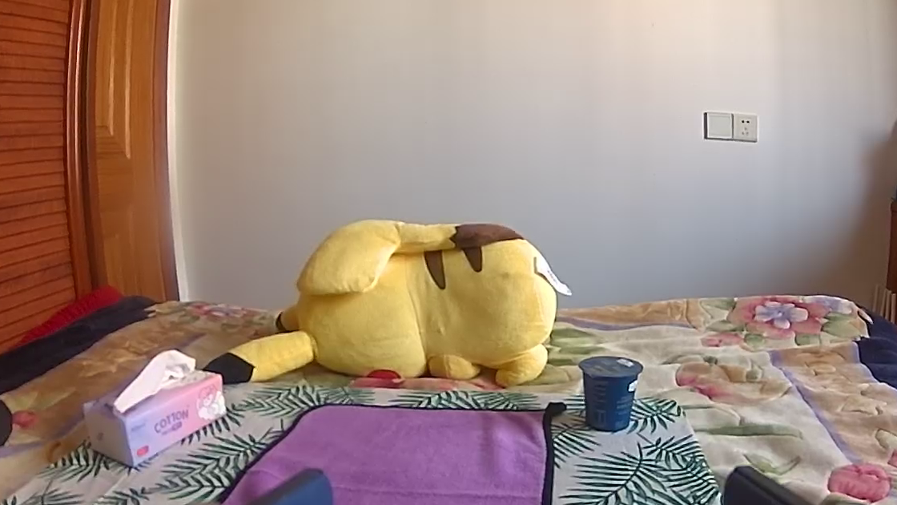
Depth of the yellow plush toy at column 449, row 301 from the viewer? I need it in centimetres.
About 81.6 cm from the camera.
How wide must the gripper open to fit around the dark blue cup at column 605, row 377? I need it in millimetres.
Looks like 53 mm.
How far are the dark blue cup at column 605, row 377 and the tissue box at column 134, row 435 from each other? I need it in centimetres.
I get 49.0 cm.
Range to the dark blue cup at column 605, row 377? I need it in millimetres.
Around 604 mm.
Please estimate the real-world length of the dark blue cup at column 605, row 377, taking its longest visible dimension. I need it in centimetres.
7.9 cm end to end.
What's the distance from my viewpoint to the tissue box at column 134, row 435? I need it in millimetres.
492 mm or so.
